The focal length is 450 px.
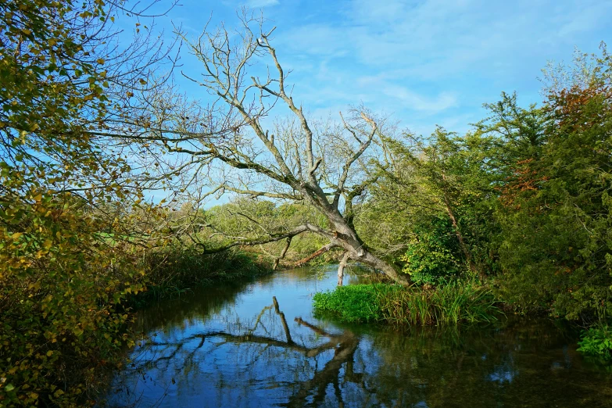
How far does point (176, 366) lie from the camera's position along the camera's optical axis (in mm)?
8625

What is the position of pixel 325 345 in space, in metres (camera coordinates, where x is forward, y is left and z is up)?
(10.13, -0.44, -3.21)

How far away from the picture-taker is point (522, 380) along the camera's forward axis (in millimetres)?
7555

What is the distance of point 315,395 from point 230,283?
13.9 meters

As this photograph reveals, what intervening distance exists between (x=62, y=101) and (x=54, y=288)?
184 centimetres

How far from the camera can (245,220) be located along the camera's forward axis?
14156 millimetres

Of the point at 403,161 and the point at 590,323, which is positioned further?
the point at 403,161

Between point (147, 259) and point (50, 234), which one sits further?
point (147, 259)

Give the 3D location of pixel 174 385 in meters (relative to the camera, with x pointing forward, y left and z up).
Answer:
(7.62, 2.25, -3.11)

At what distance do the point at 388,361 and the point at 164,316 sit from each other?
24.5 ft

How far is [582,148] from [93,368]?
30.7 ft

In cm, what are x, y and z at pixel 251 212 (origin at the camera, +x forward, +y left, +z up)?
(1388, 170, -26)

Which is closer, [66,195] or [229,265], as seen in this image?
[66,195]

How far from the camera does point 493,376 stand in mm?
7824

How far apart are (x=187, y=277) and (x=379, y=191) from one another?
8.73 metres

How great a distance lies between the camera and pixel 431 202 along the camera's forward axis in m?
14.8

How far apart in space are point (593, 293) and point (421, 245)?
615 centimetres

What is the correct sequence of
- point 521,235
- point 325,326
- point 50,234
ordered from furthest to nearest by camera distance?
point 325,326
point 521,235
point 50,234

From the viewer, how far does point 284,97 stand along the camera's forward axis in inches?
561

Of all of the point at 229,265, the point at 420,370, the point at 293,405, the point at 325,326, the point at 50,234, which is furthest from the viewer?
the point at 229,265

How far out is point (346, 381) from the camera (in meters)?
7.75

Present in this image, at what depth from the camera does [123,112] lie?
16.2 feet

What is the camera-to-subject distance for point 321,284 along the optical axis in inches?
746
